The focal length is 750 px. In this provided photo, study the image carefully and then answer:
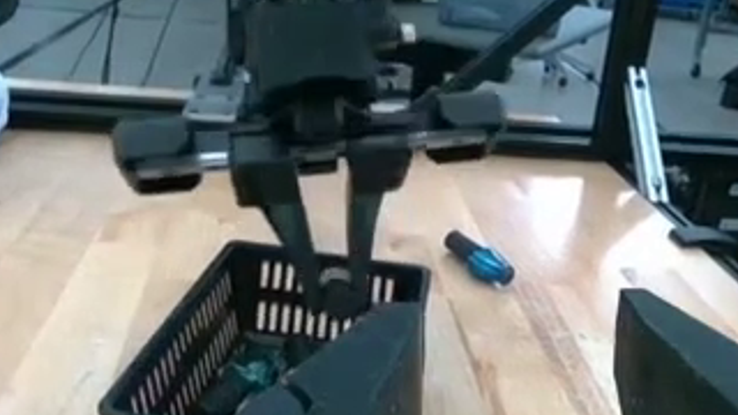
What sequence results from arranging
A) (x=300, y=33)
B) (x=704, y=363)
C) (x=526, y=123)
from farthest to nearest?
(x=526, y=123) → (x=300, y=33) → (x=704, y=363)

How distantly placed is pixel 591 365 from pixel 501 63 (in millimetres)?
390

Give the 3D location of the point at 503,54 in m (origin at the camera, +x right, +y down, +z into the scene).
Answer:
(0.138, -0.155, 0.741)

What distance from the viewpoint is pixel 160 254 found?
1.717 ft

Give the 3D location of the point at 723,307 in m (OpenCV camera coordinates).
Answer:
(0.253, 0.072, 0.510)

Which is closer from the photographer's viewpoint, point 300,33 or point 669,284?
point 300,33

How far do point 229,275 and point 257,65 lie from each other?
0.153 m

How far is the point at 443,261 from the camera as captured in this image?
1.784 feet

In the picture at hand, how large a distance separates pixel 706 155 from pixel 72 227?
0.638m

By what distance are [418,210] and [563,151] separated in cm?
24.7

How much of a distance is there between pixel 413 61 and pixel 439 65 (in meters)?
0.040

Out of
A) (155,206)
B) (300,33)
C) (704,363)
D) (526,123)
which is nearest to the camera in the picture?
(704,363)

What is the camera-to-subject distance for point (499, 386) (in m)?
0.411

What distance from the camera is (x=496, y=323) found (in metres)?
0.470

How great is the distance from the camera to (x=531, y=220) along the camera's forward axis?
0.631 metres

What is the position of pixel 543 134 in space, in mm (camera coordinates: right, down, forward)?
(193, -80, 806)

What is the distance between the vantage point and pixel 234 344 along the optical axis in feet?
1.409

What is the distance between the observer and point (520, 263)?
54.9cm

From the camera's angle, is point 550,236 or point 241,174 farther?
point 550,236

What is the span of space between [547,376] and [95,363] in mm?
244

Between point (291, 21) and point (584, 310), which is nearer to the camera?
point (291, 21)

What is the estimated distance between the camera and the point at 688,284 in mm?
537

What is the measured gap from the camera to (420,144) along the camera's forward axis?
0.360 meters
